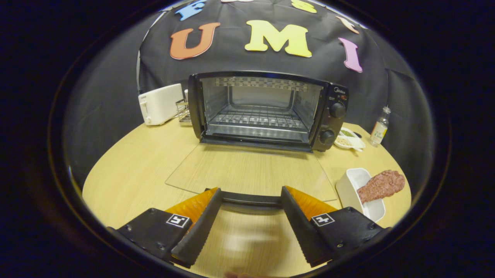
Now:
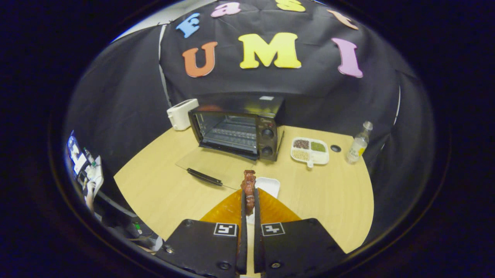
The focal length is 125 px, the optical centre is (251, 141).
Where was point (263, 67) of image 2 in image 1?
[272, 51]
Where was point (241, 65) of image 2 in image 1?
[246, 47]
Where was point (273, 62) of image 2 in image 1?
[284, 48]
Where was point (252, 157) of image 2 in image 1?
[304, 148]
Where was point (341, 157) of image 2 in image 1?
[366, 141]
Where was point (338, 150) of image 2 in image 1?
[359, 135]
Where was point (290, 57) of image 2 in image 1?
[301, 46]
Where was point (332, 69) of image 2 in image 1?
[338, 63]
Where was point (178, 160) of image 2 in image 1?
[163, 170]
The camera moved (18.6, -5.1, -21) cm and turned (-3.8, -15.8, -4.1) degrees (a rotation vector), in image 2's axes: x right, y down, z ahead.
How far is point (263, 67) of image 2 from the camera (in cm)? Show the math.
Same point in image 1: (272, 51)
Lens distortion: too large to triangulate
Estimated depth ≈ 57.8 cm
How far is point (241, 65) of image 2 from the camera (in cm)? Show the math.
Same point in image 1: (246, 47)
Lens distortion: too large to triangulate
Estimated depth ≈ 60.4 cm
